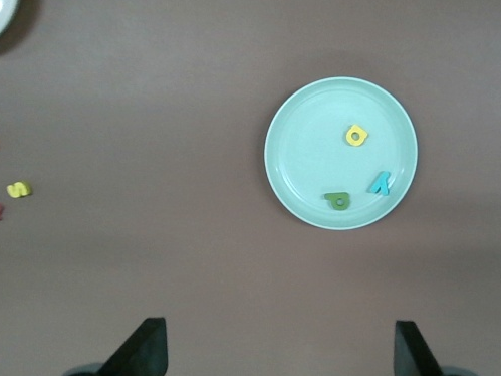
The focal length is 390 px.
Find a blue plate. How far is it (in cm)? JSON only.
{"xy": [319, 158], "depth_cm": 52.5}
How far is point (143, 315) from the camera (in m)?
0.573
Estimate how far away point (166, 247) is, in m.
0.553
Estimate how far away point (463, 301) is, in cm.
56.9
